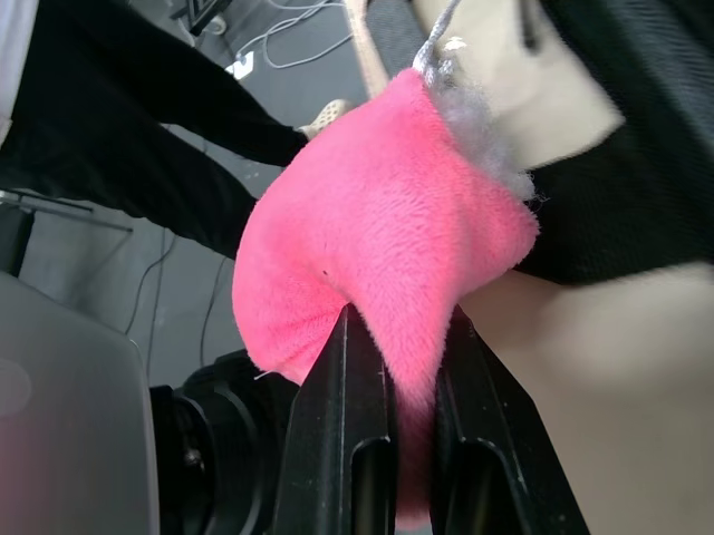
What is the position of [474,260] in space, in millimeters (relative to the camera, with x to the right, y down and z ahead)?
(21, -1, 76)

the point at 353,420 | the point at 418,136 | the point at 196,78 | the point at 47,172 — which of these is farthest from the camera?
the point at 196,78

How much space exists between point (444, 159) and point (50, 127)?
0.653 m

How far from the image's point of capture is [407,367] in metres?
0.066

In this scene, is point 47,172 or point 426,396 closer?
point 426,396

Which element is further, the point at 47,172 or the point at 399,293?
the point at 47,172

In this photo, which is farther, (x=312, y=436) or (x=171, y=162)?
(x=171, y=162)

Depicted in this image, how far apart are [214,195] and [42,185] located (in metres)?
0.251

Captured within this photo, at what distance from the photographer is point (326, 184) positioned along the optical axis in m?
0.090

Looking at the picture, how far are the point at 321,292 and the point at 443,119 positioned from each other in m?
0.044

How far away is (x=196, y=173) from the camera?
746 millimetres

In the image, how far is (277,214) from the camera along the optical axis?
0.104 meters

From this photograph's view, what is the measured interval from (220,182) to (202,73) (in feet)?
0.741

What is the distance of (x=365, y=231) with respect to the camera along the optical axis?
76mm

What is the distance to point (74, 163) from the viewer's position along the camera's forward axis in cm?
60.3

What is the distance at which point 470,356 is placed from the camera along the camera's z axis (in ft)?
0.223

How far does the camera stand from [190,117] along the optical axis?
848mm

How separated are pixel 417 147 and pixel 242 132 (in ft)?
3.002

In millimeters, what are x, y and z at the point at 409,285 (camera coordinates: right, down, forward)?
(9, 3, 68)

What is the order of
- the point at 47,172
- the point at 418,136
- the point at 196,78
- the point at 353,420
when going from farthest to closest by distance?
the point at 196,78 → the point at 47,172 → the point at 418,136 → the point at 353,420

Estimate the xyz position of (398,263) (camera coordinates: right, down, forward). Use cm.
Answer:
(0.7, -0.1, 7.0)

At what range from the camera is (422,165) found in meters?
0.079

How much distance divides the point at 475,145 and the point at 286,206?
4.3cm
